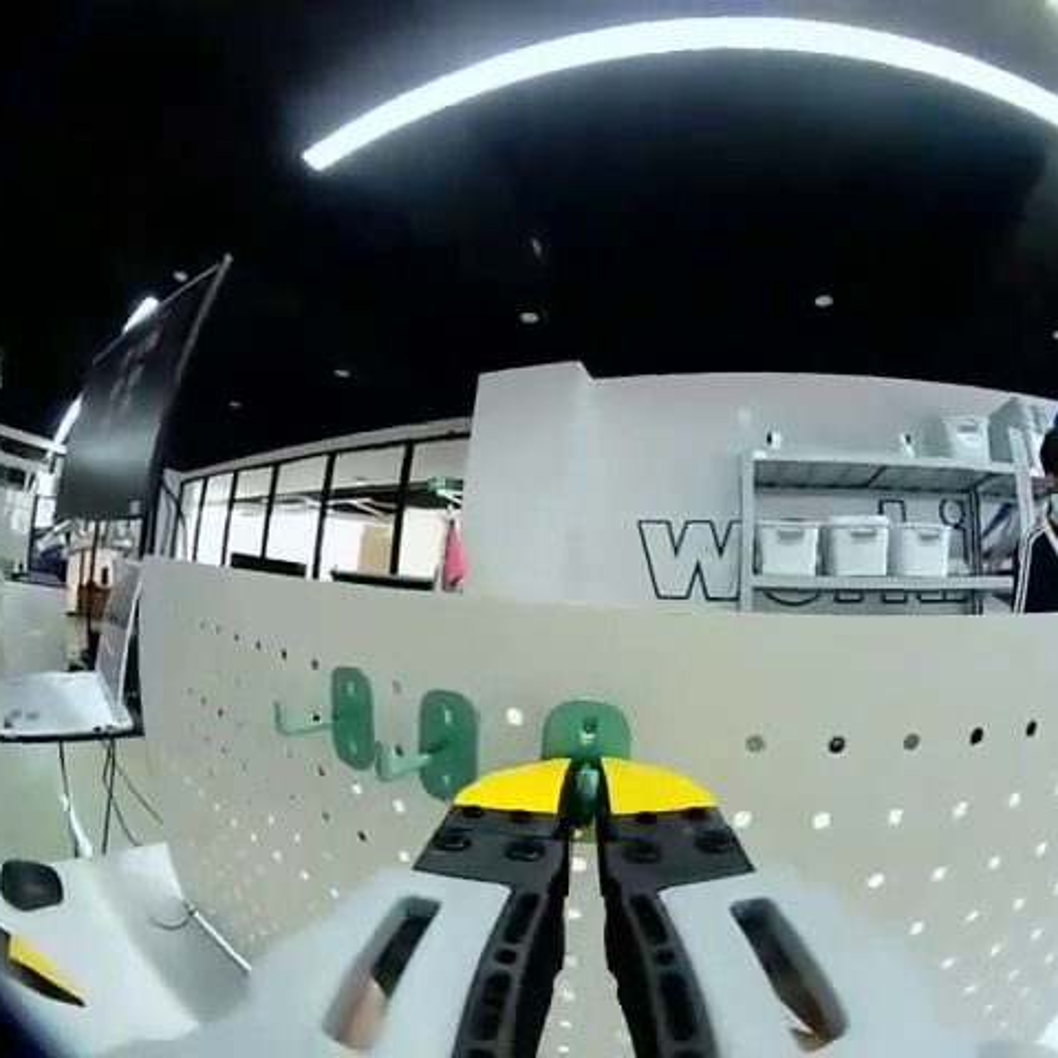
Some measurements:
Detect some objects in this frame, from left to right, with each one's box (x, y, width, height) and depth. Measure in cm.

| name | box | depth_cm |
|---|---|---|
| white storage bin | [756, 520, 64, 55] | 188.7 |
| white storage bin | [824, 516, 66, 59] | 177.6 |
| white storage bin | [888, 522, 64, 55] | 169.4 |
| white storage bin | [924, 417, 66, 46] | 167.8 |

